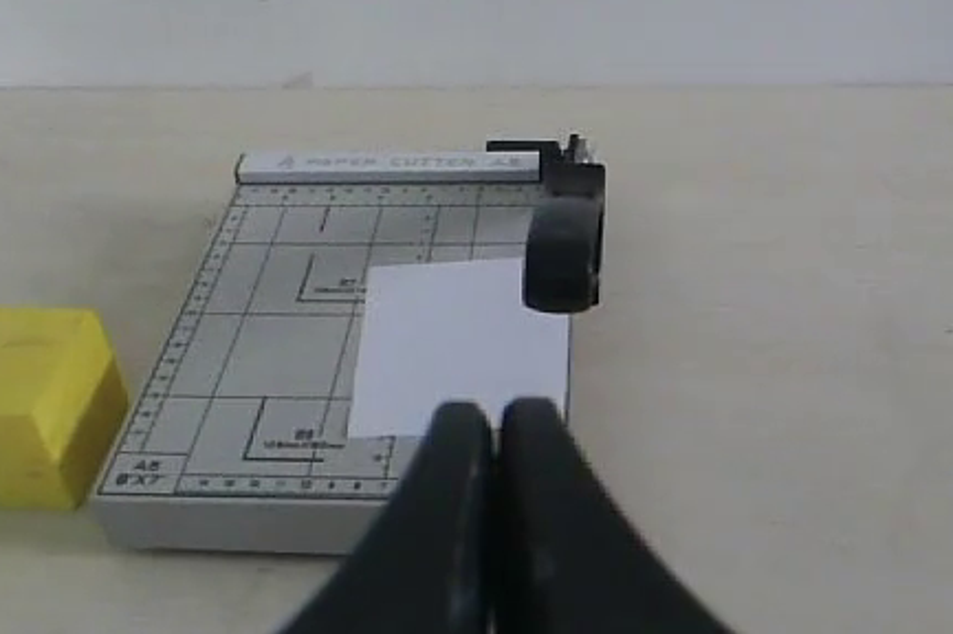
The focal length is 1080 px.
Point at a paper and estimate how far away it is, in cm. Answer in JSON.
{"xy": [452, 333], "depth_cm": 48.2}
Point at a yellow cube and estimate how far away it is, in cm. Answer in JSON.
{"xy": [12, 410], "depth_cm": 43.2}
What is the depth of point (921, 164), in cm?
62.4
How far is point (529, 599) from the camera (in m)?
0.08
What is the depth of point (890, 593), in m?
0.41
